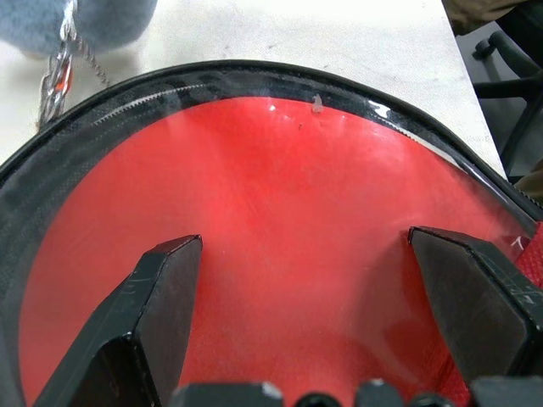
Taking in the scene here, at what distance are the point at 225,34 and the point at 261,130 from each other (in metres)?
0.07

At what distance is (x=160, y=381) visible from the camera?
6.7cm

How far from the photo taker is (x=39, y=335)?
95mm

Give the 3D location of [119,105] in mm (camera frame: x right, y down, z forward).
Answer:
(-56, -37, 122)

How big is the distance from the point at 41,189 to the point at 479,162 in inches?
5.88

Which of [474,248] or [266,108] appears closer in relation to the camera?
[474,248]

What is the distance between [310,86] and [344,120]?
0.78 inches

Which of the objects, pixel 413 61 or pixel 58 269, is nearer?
pixel 58 269

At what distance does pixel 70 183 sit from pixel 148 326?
7.4cm

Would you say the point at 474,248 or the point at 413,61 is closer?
the point at 474,248

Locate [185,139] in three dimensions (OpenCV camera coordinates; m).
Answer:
(-0.031, -0.024, 0.120)

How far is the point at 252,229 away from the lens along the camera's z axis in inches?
4.32

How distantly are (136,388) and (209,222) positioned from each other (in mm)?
56

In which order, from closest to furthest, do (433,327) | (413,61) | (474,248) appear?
(474,248), (433,327), (413,61)

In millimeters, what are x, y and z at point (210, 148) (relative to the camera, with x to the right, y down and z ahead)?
(-22, -20, 119)

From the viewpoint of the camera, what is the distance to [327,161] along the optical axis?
0.389ft

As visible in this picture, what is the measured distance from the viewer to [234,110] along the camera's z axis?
0.408ft

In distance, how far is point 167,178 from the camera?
115mm

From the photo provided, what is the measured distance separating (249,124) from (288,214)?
37 millimetres

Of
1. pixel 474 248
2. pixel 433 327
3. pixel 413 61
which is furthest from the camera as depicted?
pixel 413 61

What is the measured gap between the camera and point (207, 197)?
113 mm

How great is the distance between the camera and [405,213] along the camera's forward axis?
0.367 feet

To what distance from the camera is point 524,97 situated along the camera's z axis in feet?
2.71
